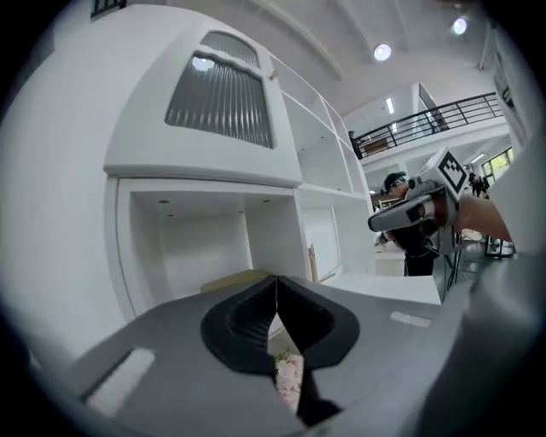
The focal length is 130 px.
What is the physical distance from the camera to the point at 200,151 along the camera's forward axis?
13.3cm

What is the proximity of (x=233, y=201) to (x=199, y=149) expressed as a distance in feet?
0.363

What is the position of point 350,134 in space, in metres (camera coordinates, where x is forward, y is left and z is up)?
(4.056, -2.936, 3.227)

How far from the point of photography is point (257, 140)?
0.197 m

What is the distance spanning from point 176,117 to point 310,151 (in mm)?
641

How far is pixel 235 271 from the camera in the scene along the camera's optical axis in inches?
14.68

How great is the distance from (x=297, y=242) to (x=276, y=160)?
0.162m

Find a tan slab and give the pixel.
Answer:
(231, 278)

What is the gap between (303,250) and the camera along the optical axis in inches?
9.69

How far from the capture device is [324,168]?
1.922 feet

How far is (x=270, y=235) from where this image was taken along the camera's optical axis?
316mm

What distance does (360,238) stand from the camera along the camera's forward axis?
2.439 feet

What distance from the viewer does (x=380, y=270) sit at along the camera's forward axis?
2.992 ft

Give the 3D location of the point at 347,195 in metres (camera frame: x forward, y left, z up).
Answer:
(0.458, -0.285, 0.084)

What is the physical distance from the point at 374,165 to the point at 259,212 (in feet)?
15.012

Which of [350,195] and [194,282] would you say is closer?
[194,282]

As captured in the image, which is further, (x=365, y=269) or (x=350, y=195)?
(x=365, y=269)

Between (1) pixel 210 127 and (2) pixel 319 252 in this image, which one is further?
(2) pixel 319 252
